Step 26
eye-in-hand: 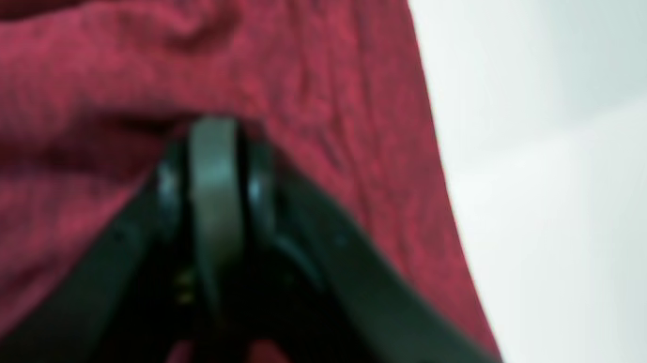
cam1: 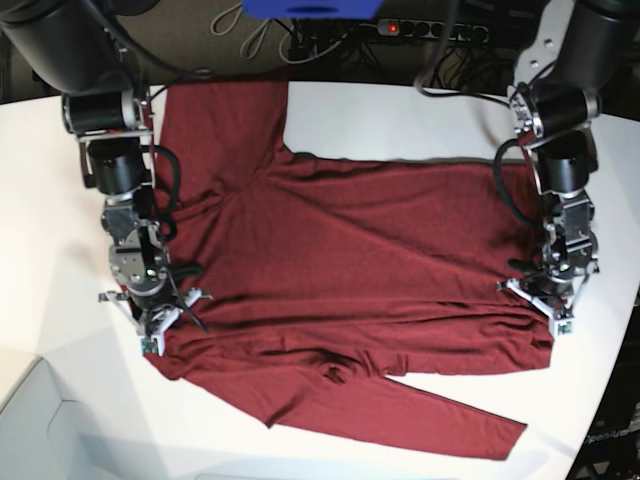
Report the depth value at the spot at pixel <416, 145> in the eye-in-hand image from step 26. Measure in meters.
Roughly 0.140 m
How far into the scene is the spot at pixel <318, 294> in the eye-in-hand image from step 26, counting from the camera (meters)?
Roughly 0.078 m
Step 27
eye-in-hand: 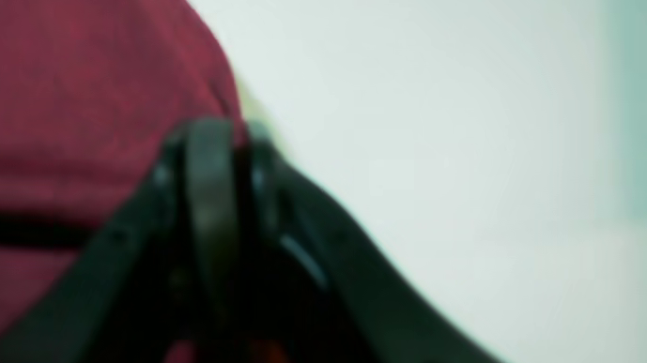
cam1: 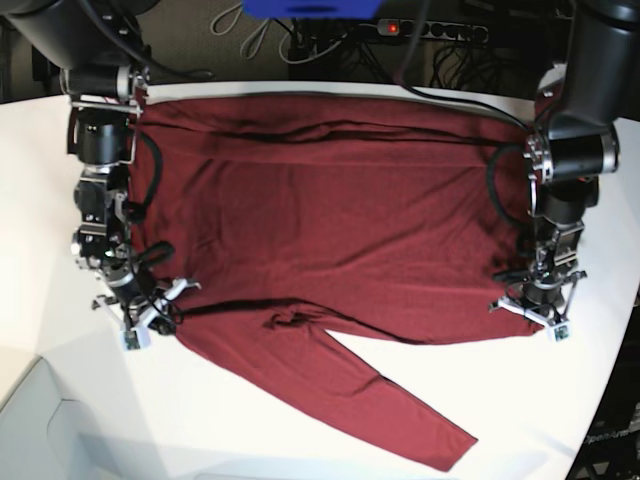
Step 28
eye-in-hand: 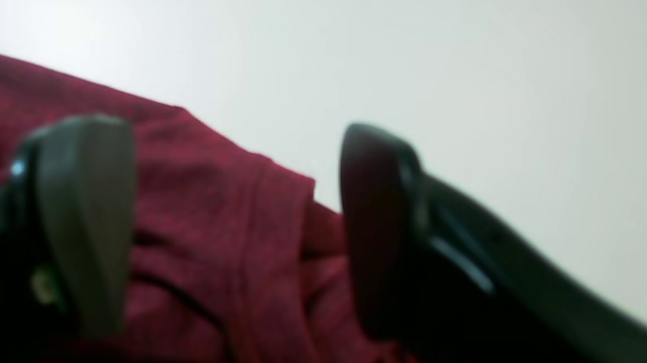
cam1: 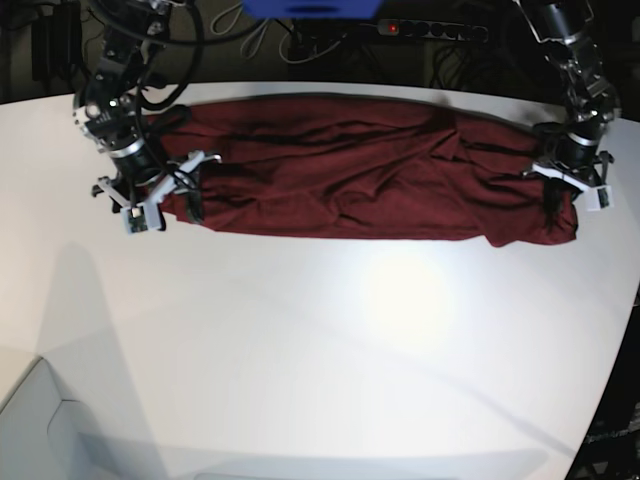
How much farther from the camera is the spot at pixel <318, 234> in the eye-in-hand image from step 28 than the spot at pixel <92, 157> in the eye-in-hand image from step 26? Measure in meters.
0.053 m
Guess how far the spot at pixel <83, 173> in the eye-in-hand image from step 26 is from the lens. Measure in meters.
Roughly 0.108 m
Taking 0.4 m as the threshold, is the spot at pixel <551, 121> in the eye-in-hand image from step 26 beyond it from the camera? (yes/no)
No
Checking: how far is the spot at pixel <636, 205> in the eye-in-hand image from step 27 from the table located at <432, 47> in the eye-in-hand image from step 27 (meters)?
Roughly 0.087 m
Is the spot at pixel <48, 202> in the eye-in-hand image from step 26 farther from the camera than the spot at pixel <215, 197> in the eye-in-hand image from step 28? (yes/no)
No
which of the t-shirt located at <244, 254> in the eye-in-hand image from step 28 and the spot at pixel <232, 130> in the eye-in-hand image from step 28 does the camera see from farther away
The spot at pixel <232, 130> in the eye-in-hand image from step 28
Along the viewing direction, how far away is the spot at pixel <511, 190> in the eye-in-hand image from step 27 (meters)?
Roughly 0.186 m
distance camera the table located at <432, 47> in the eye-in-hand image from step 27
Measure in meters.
Roughly 0.199 m
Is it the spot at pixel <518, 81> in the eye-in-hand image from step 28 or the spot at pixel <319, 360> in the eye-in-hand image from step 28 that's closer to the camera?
The spot at pixel <319, 360> in the eye-in-hand image from step 28
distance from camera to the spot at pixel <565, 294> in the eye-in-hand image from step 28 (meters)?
Roughly 0.070 m
